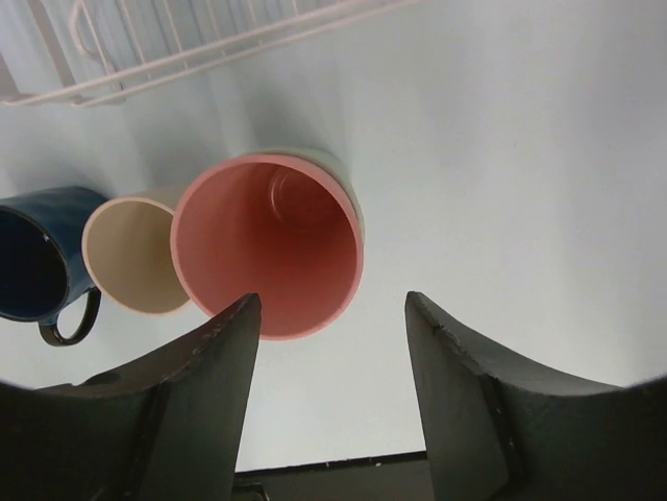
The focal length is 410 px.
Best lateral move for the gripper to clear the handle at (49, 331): right.
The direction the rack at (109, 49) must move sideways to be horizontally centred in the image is right.
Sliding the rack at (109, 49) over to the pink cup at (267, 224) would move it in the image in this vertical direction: down.
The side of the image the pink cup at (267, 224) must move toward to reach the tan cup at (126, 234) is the left.
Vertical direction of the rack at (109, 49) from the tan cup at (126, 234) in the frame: up
